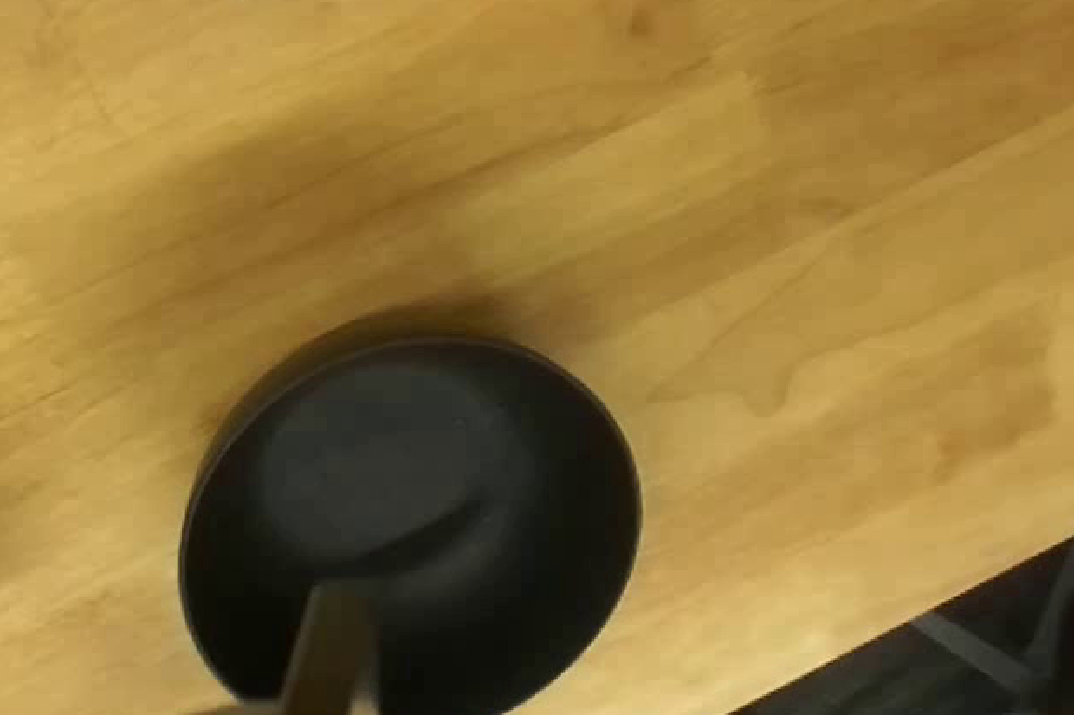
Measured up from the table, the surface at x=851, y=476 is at 0.000m.
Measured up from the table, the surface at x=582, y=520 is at 0.042m.
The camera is 0.438m above the table.
